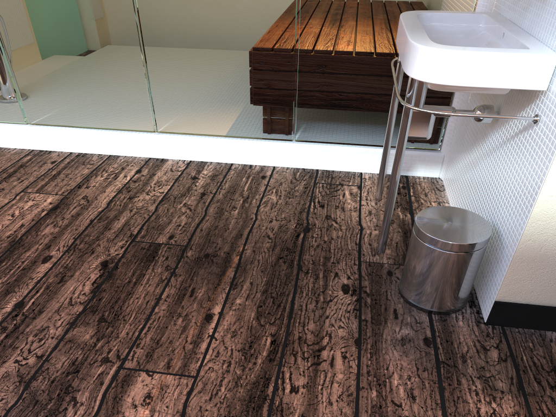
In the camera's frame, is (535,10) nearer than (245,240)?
Yes

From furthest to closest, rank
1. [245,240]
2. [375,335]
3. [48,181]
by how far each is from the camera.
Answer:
[48,181] → [245,240] → [375,335]

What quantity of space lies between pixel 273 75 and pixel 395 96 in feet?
2.04

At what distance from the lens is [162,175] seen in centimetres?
229

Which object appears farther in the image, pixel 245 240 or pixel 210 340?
pixel 245 240

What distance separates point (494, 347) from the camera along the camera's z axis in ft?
4.56

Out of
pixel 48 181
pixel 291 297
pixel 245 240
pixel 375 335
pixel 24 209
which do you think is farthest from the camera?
pixel 48 181

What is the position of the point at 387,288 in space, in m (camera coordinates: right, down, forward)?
(0.36, 0.20, 1.60)

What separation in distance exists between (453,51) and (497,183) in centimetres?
50

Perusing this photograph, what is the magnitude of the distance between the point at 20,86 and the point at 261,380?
195 cm

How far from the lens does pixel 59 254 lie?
1.74 metres

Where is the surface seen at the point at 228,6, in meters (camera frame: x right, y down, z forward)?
(-0.20, -0.92, 2.01)

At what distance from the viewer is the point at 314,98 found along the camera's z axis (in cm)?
217

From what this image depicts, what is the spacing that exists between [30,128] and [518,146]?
225 centimetres

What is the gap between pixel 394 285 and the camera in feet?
5.29

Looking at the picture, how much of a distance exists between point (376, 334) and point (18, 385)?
3.25 feet

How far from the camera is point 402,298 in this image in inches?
61.3

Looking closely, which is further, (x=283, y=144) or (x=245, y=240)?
(x=283, y=144)

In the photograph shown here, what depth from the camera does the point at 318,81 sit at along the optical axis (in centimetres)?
213

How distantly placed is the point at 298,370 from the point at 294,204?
35.0 inches

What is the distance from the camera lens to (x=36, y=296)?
5.08ft

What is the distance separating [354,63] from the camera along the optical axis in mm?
2061

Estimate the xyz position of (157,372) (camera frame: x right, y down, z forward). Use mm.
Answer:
(-326, 392, 1305)
